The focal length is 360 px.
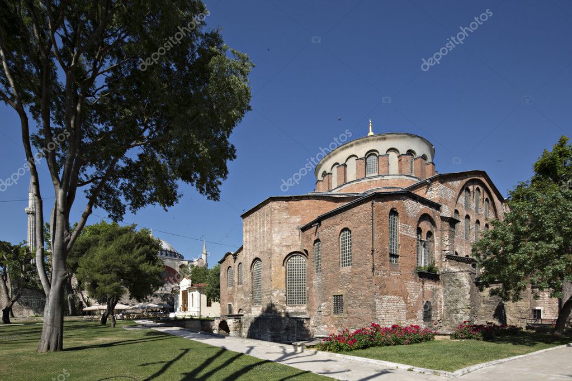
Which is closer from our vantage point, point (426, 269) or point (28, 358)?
point (28, 358)

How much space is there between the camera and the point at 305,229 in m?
26.2

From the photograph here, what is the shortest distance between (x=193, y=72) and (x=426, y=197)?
17075 mm

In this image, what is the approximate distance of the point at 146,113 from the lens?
15.8m

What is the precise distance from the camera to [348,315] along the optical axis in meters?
19.5

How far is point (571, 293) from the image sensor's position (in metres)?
21.4

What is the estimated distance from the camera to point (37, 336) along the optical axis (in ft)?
65.7

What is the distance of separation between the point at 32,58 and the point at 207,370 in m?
13.3

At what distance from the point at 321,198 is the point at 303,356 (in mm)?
15422

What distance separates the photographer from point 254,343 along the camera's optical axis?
1811 centimetres

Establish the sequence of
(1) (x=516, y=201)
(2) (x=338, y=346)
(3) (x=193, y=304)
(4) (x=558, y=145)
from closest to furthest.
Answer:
(2) (x=338, y=346)
(1) (x=516, y=201)
(4) (x=558, y=145)
(3) (x=193, y=304)

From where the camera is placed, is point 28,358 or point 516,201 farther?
point 516,201

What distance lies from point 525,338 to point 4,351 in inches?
908

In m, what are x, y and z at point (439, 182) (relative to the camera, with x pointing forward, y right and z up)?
(24.16, 10.39, 0.51)

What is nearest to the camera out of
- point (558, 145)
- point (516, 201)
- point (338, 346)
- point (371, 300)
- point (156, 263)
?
point (338, 346)

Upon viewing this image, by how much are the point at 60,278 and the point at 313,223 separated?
15588 mm

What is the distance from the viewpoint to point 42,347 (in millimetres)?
13180

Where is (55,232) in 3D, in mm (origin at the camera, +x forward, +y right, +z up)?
(14047, -9072, -1636)

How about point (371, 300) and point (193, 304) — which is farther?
point (193, 304)

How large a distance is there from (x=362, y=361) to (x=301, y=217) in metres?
15.7

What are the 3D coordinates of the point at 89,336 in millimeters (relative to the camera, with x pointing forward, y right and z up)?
(20031, -11026, -8191)

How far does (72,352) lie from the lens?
1330 cm

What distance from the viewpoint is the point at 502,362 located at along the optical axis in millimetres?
11586
